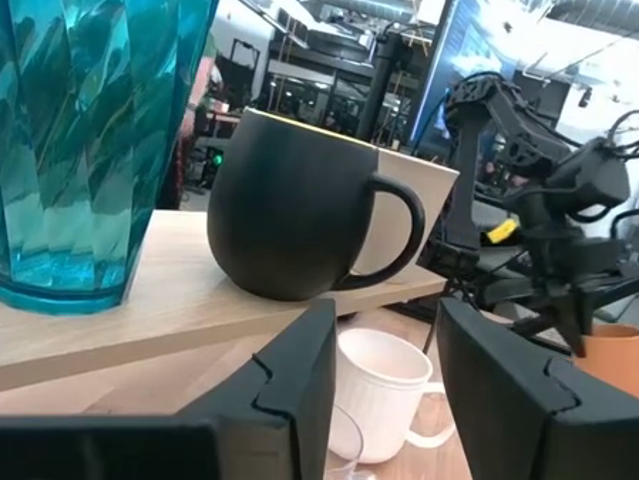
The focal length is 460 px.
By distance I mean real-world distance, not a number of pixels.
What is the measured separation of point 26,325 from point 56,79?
102 mm

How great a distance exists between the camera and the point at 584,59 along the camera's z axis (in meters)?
4.304

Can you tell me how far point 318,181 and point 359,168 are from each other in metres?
0.028

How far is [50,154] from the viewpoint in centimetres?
19.2

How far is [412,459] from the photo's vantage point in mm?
414

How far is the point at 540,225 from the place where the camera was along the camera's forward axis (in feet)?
1.710

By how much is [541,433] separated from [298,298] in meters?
0.234

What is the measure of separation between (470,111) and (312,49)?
15.064ft

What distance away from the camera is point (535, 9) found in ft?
12.802

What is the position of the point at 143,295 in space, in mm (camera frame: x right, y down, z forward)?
(-94, 30, 253)

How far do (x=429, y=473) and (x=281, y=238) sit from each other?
27.6 centimetres

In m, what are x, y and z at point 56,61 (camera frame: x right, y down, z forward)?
(-0.100, -0.067, 0.180)

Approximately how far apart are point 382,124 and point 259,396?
1.400 meters

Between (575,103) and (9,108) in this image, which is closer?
(9,108)

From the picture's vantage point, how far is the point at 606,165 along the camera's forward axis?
47.2cm

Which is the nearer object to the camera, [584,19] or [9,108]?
[9,108]

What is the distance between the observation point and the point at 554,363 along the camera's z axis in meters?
0.070

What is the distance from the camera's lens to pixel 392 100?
1.383 meters

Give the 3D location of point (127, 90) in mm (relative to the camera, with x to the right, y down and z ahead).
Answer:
(-78, -61, 193)

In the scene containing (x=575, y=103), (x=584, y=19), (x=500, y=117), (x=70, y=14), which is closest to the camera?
(x=70, y=14)

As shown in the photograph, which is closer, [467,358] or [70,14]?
[467,358]

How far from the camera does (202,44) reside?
0.711 feet

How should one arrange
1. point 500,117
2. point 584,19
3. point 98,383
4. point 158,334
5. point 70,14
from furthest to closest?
1. point 584,19
2. point 500,117
3. point 98,383
4. point 158,334
5. point 70,14
